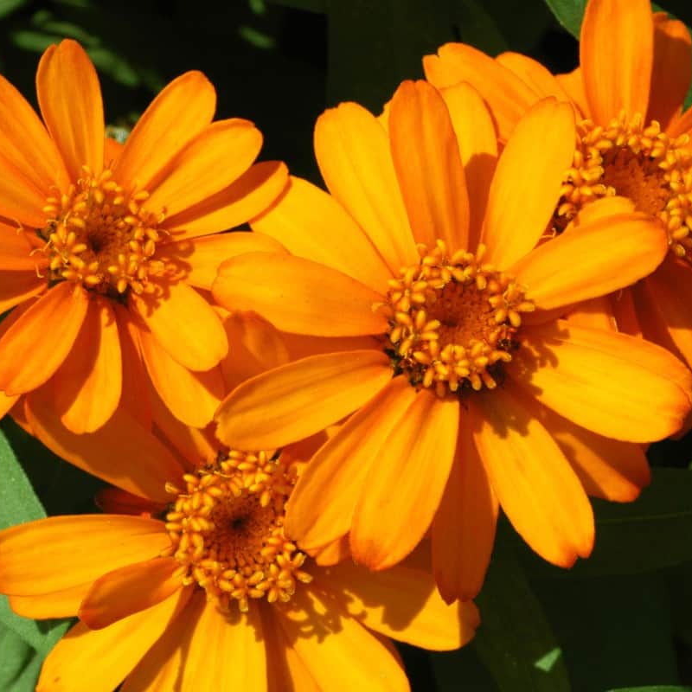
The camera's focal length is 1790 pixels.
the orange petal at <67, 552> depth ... 16 cm
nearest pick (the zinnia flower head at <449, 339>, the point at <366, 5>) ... the zinnia flower head at <449, 339>
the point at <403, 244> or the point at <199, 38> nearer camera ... the point at <403, 244>
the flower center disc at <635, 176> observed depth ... 17 cm
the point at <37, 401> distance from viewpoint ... 16 cm
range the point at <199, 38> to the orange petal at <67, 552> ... 8 cm
